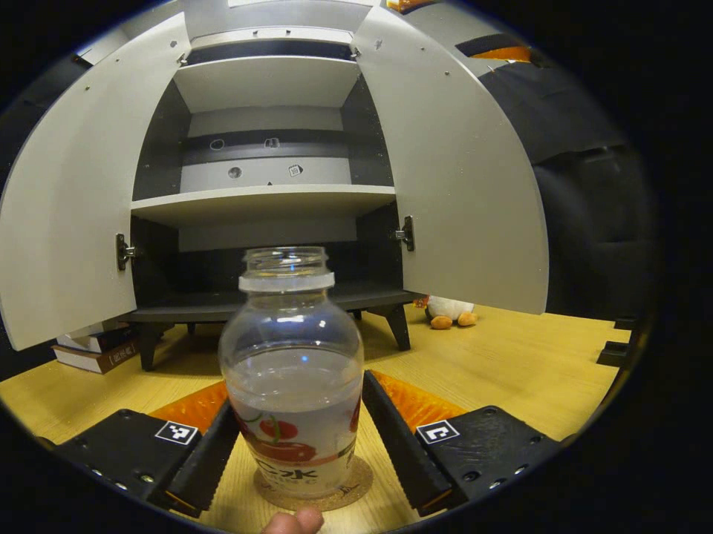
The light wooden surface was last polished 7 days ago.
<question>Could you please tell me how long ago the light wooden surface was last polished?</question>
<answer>7 days ago.</answer>
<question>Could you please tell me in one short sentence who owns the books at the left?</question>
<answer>I'm sorry, but I can't tell who owns them from the photo.</answer>
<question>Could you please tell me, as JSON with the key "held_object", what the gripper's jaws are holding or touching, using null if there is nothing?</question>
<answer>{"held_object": "clear plastic bottle"}</answer>
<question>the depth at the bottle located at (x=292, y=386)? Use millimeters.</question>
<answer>79</answer>
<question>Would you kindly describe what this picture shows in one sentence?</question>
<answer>An open clear bottle partly filled with liquid stands between two black and orange gripper jaws on a light wooden surface, with an open, empty-looking cabinet behind it.</answer>
